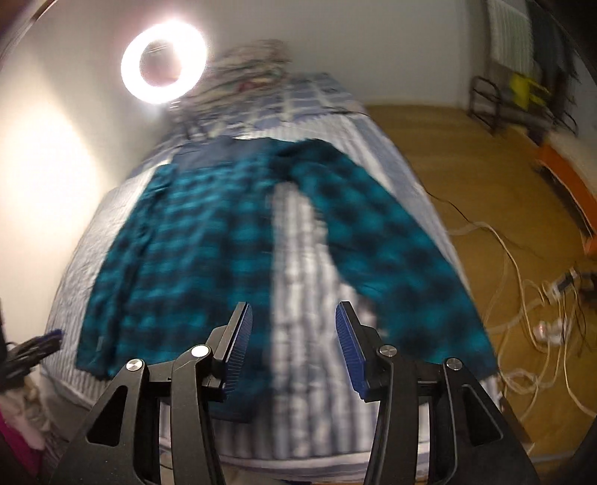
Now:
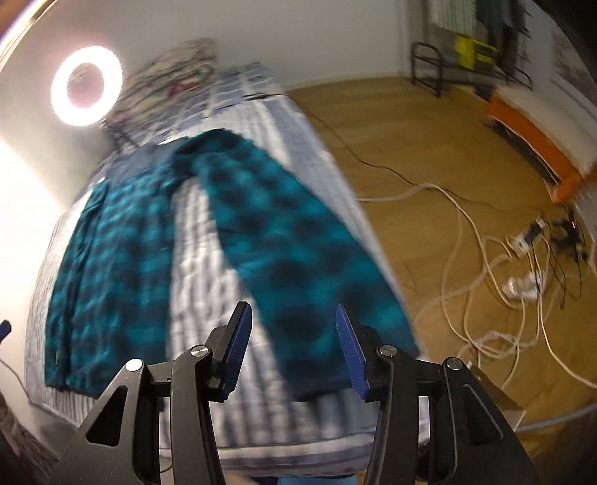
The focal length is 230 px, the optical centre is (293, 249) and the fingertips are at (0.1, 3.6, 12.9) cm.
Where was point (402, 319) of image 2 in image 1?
[488, 346]
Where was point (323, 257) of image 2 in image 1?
[432, 287]
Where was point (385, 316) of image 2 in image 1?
[475, 341]
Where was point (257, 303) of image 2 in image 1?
[380, 322]
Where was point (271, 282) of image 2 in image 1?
[396, 305]
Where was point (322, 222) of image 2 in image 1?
[430, 255]
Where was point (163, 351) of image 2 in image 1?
[259, 358]
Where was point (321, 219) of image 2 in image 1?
[428, 251]
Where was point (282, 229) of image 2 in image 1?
[395, 255]
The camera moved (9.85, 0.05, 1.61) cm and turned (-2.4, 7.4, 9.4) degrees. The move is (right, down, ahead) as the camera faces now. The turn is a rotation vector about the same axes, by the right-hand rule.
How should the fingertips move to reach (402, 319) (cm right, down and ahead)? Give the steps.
In image 1: (488, 346)
Lens distortion: too large to triangulate
Estimated depth ≈ 16.9 cm
Right of the camera ≈ 9.1 cm
Down from the camera ≈ 5.8 cm
Offset = (right, down, depth) - fingertips = (9.1, 5.8, 16.9) - (0.1, 3.6, 12.9) = (9.0, 2.2, 4.0) cm
Is that point where the fingertips would close? no
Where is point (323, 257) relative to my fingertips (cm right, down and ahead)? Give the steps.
In image 1: (432, 287)
Lens distortion: too large to triangulate
Estimated depth ≈ 21.7 cm
Right of the camera = (x - centre x) · depth / focal length = (323 - 293) · 21.7 / 230 = 2.8 cm
Down from the camera = (y - centre y) · depth / focal length = (257 - 249) · 21.7 / 230 = 0.8 cm
Offset = (right, down, depth) - fingertips = (2.8, 0.8, 21.7) - (0.1, 3.6, 12.9) = (2.7, -2.8, 8.8) cm
Is that point where the fingertips would close? no
